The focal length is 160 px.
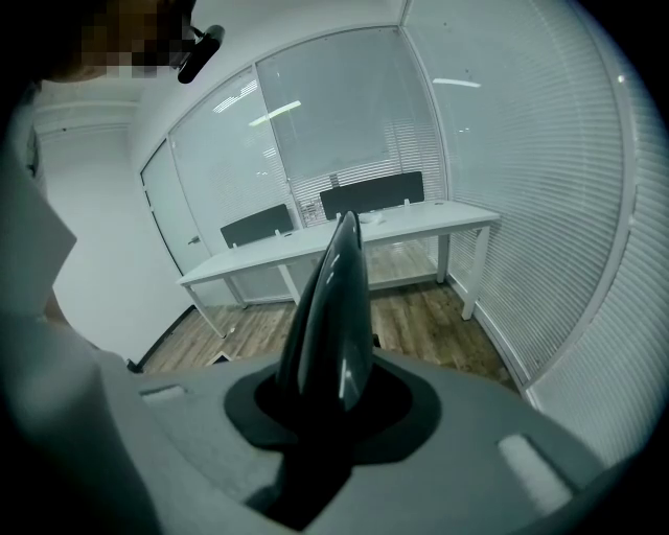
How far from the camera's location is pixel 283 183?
1.163 meters

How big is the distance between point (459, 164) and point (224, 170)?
6.268 ft

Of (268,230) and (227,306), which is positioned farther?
(227,306)

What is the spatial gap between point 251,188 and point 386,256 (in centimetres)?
137.0

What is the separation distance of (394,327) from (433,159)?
131.6 cm

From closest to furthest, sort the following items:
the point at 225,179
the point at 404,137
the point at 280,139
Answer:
the point at 404,137, the point at 280,139, the point at 225,179

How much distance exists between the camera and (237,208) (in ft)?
4.261

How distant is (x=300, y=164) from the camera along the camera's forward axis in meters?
1.088

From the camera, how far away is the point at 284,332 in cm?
133.0

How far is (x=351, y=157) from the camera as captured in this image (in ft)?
3.361

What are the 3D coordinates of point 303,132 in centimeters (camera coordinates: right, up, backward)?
(-23.5, 103.8, -96.6)

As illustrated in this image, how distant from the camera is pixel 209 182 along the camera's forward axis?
1.197 meters

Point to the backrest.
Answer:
[335, 298]

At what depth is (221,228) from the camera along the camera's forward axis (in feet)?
4.512

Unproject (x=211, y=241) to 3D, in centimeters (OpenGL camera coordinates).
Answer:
(-138.8, 29.7, -150.1)

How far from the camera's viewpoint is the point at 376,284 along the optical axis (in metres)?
1.534

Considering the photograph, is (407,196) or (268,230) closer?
(407,196)

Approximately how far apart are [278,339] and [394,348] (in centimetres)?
95.7
